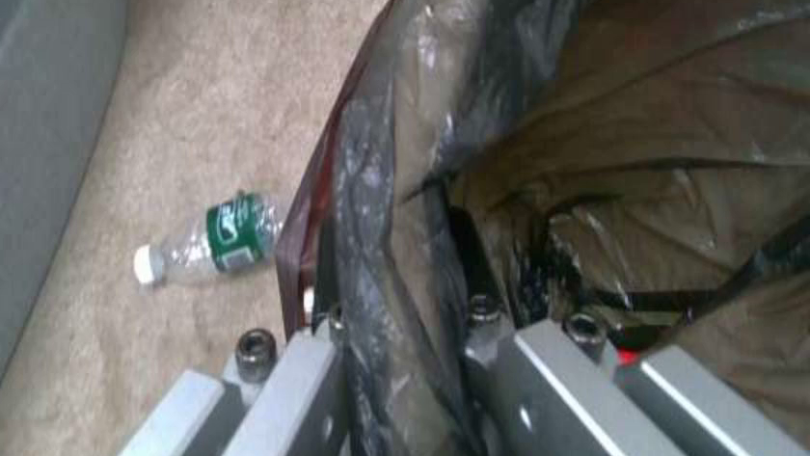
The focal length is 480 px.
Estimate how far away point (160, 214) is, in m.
0.645
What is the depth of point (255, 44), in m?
0.751
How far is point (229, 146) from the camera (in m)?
0.677
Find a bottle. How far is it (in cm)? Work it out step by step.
Pixel: (232, 239)
Edges: (140, 282), (280, 212)
Span in the image = sqrt((280 - 140)**2 + (282 - 212)**2) = 157 px
Physical span ~ 18.5 cm
Depth = focal length * physical span / span in the image = 480 * 18.5 / 157 = 56.6 cm
